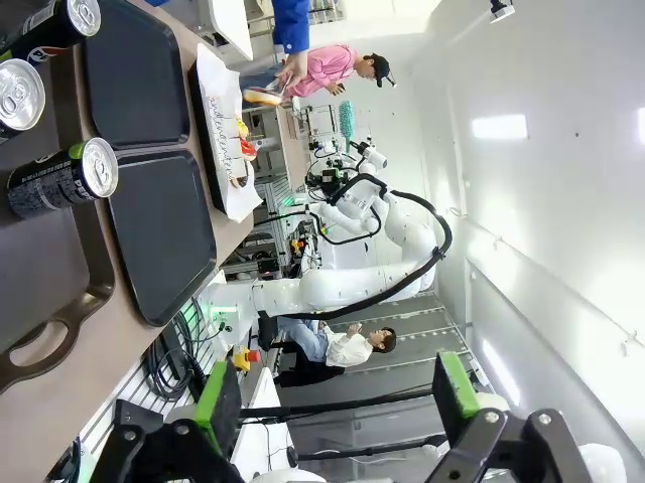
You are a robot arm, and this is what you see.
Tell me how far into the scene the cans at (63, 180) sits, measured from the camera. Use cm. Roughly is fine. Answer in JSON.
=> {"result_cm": 24}
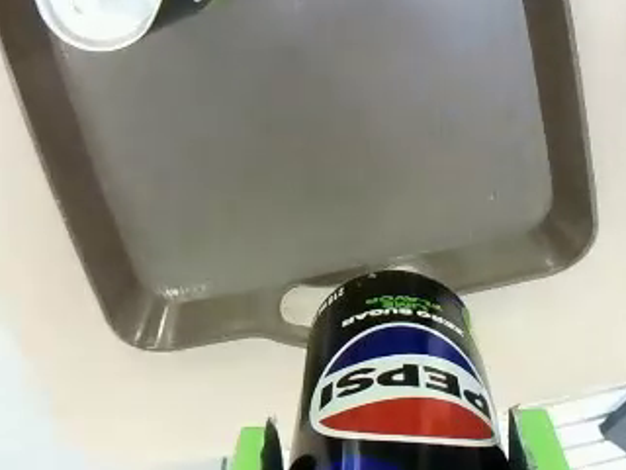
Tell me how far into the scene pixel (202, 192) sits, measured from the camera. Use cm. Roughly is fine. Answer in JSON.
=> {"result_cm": 40}
